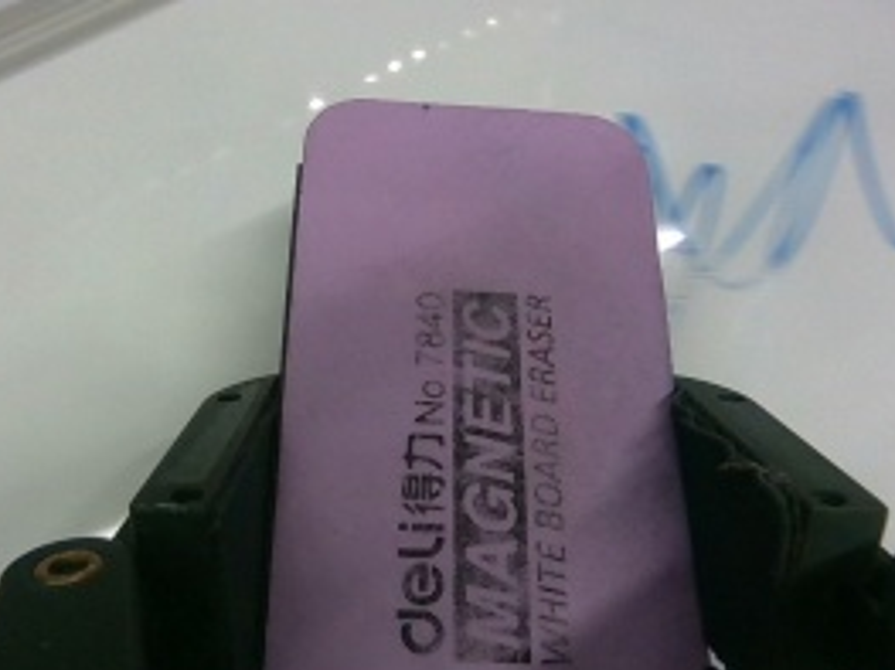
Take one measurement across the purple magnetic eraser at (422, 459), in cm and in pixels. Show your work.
True span ≈ 4.5 cm
Edge pixels: (280, 459), (672, 459)
Span in pixels = 672 - 280 = 392 px
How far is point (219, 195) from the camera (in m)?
0.144
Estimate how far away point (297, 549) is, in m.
0.080
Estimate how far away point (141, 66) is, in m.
0.156
